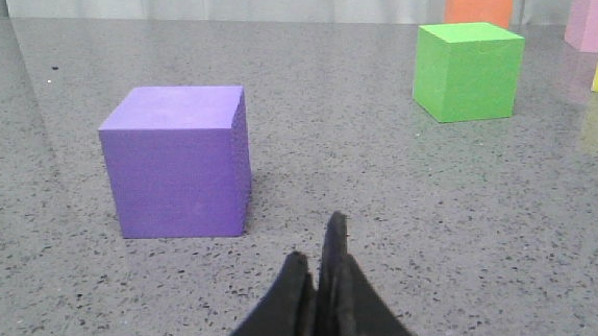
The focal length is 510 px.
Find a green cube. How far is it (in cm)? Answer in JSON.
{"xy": [467, 62], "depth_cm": 37.4}
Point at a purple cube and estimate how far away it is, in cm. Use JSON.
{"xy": [173, 140], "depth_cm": 23.3}
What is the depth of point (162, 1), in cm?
73.0
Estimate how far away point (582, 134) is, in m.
0.375
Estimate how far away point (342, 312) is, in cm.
9.1
